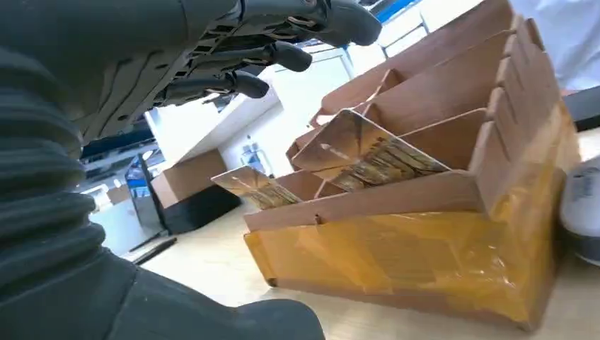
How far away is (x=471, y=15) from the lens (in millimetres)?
204

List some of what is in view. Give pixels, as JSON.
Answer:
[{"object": "cards", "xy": [368, 152]}]

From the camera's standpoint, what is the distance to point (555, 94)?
0.591 feet

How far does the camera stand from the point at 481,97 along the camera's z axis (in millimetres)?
183
